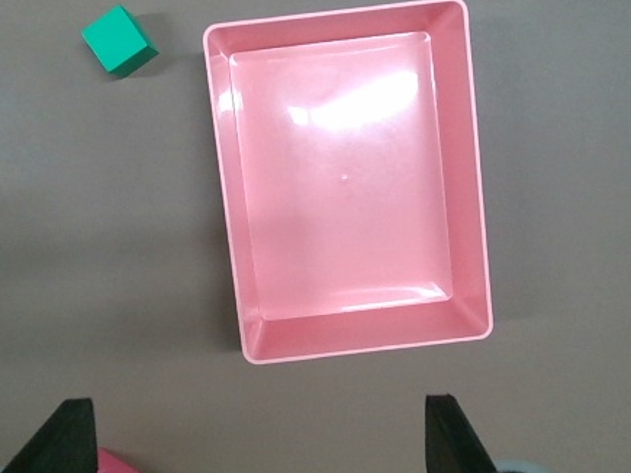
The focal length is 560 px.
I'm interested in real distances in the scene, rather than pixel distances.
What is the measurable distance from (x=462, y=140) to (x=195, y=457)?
1.527 ft

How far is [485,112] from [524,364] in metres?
0.29

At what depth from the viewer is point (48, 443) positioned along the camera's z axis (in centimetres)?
12.5

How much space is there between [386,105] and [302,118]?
91mm

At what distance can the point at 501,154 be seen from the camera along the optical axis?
23.90 inches

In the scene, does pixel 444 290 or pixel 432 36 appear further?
pixel 444 290

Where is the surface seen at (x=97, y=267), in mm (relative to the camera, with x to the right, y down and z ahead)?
(-243, 34, 620)

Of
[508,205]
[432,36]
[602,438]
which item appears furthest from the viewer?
[602,438]

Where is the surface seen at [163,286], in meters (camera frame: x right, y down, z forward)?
(-0.170, 0.055, 0.625)

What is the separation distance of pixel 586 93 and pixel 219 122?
0.39m

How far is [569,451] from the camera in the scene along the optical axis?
671mm

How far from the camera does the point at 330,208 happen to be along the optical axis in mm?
614

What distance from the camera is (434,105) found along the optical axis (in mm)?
595

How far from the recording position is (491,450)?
26.33 inches

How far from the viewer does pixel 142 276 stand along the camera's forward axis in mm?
623

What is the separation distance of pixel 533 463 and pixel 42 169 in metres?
0.65

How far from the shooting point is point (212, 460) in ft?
2.18

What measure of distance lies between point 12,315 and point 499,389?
55.9 cm

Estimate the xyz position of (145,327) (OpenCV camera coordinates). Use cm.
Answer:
(-19.2, 10.2, 63.3)

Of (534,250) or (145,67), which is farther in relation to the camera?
(534,250)

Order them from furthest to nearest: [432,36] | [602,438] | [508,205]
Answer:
1. [602,438]
2. [508,205]
3. [432,36]

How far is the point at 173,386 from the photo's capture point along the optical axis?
25.46 inches
